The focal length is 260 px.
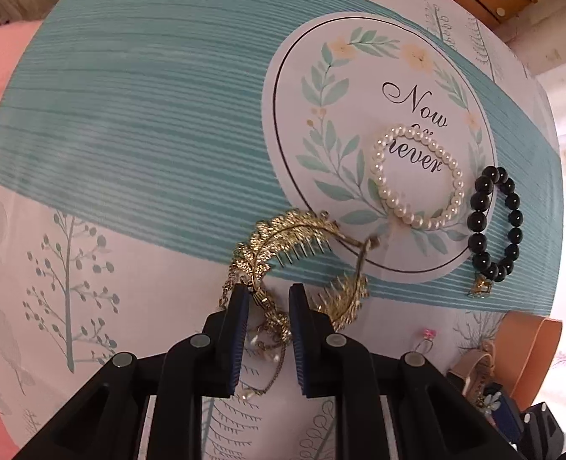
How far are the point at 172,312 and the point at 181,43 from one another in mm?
164

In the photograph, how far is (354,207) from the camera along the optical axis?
143 mm

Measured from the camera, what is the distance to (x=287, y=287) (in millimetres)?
137

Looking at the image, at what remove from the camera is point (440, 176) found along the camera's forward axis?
156 millimetres

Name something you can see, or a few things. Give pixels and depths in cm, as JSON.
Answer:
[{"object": "gold leaf hair comb", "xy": [289, 238], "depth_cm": 13.6}]

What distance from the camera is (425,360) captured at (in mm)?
66

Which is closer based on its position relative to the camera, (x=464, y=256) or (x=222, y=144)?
(x=222, y=144)

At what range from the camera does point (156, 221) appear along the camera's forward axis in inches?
4.94

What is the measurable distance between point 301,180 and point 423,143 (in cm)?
9.3

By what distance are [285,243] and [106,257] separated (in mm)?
101

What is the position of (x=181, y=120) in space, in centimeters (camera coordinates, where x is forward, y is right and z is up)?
(12.7, -5.6, 6.1)

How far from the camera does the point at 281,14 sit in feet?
0.45

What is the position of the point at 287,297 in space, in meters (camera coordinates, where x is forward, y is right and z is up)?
(0.137, 0.003, -0.036)

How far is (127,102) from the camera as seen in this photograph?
0.12m

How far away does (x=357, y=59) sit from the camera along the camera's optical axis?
5.70 inches

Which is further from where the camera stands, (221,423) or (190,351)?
(221,423)

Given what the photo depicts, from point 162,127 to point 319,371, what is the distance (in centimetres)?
13.8

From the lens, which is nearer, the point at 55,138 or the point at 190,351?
the point at 190,351
